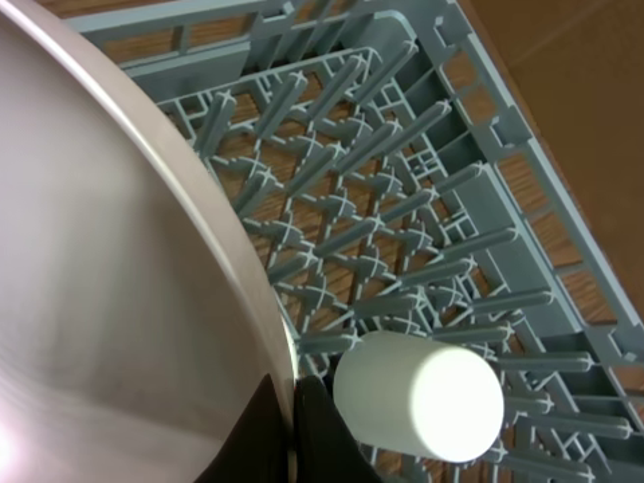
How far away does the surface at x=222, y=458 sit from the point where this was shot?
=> 0.060 m
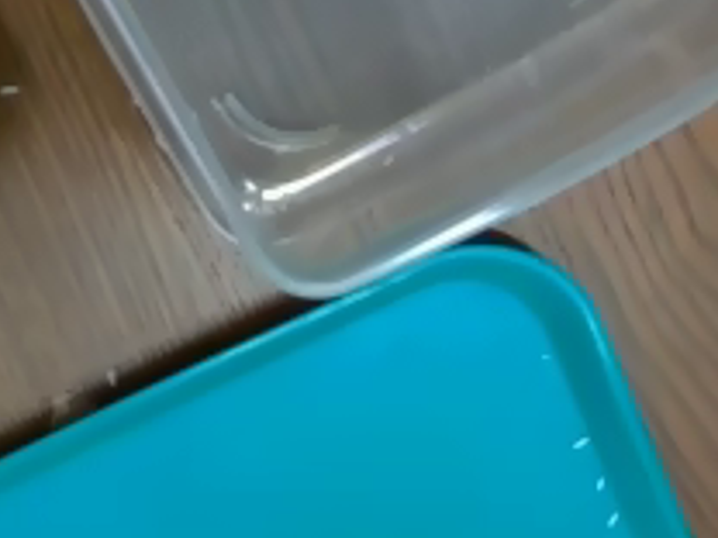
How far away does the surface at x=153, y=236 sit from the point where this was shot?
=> 0.363 m
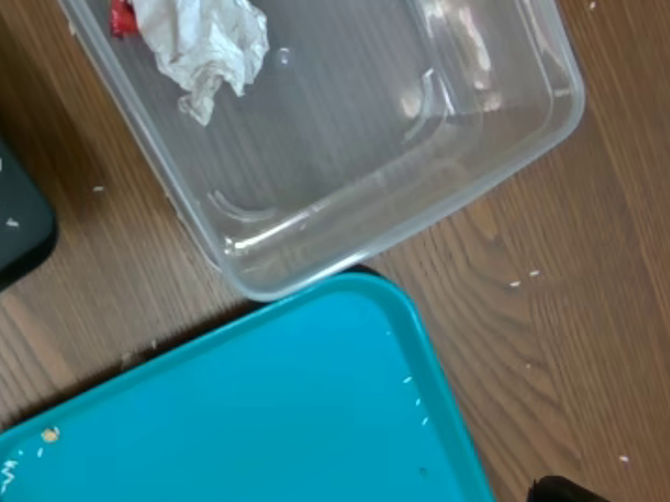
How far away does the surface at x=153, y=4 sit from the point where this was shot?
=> 0.290 m
